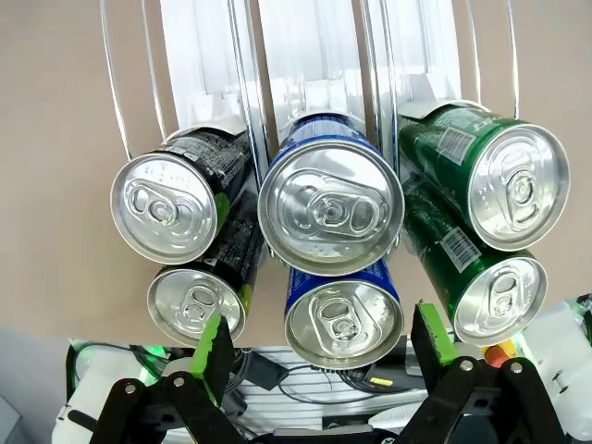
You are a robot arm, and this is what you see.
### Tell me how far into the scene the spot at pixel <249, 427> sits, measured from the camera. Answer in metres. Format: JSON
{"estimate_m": 0.641}

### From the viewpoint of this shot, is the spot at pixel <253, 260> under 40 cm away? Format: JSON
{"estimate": true}

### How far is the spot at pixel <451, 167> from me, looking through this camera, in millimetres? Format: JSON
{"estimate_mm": 124}

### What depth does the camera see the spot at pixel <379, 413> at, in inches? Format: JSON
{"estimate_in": 23.4}

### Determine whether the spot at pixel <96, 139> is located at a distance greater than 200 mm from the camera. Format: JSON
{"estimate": true}

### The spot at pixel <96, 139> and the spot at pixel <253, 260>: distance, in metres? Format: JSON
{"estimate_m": 0.185}

